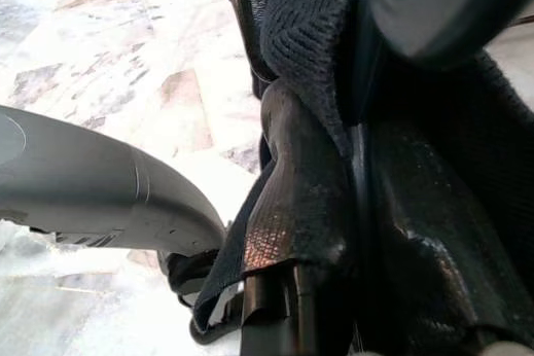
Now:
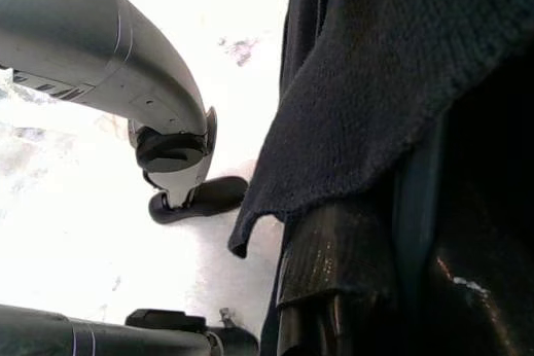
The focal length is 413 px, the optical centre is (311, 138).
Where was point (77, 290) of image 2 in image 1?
out of view
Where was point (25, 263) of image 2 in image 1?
out of view
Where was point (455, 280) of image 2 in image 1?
on the gripper
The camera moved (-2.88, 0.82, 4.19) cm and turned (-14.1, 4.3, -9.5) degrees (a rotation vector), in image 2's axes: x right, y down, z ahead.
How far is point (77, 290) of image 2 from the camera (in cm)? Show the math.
In image 1: out of view, so can't triangulate
Depth by eye ≈ 68.7 cm
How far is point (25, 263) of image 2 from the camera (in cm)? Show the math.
In image 1: out of view, so can't triangulate
Depth by eye ≈ 70.7 cm
